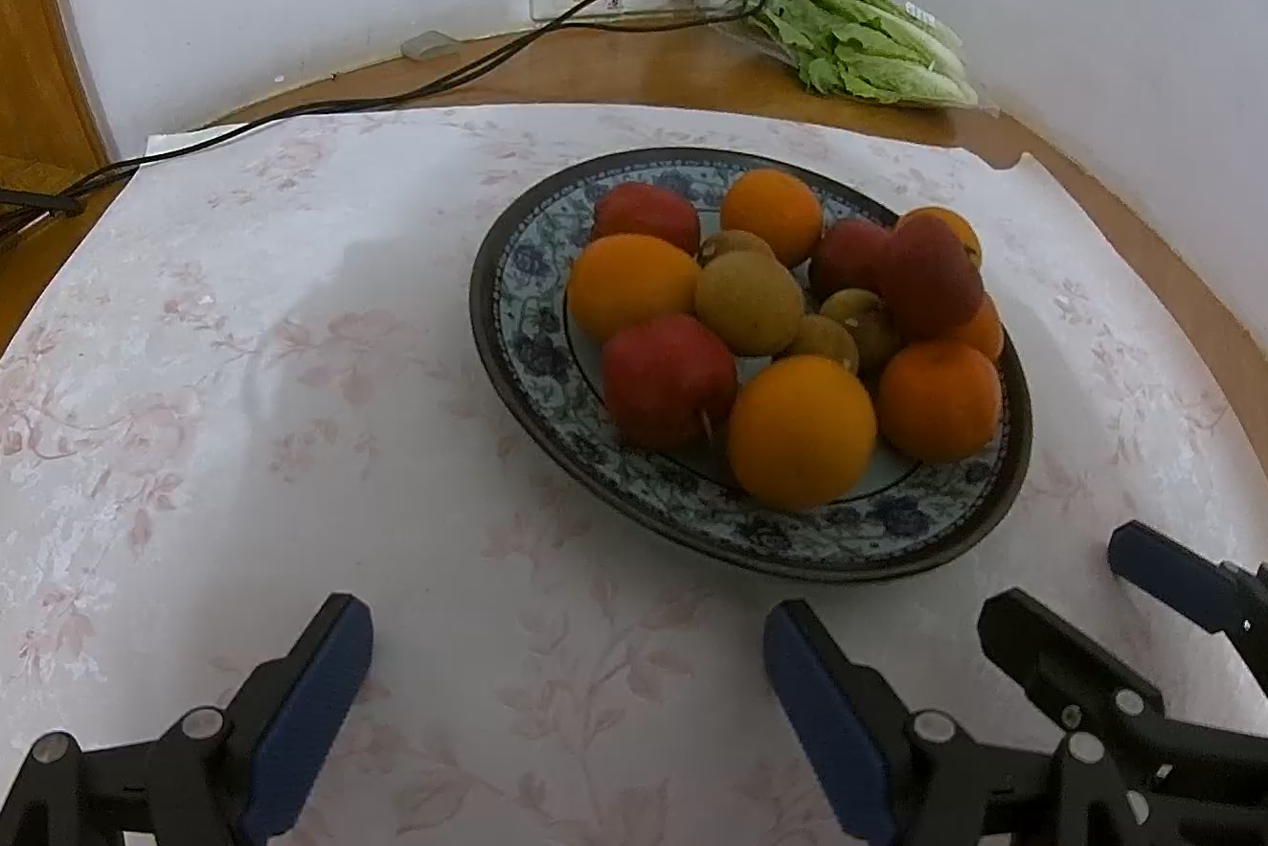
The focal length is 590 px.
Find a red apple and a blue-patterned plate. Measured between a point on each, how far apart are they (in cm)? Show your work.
Red apple: pixel (671, 381), depth ≈ 12.3 cm
Blue-patterned plate: pixel (911, 515), depth ≈ 12.7 cm
Difference across the image ≈ 7.1 cm
Depth difference = 12.7 − 12.3 = 0.4 cm
Straight-line distance = √(difference across the image² + depth difference²) = √(7.1² + 0.4²) = 7.1 cm
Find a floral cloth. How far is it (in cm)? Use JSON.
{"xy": [570, 822], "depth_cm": 9.7}
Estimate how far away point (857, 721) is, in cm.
7.1
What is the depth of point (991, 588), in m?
0.126
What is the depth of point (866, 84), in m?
0.330
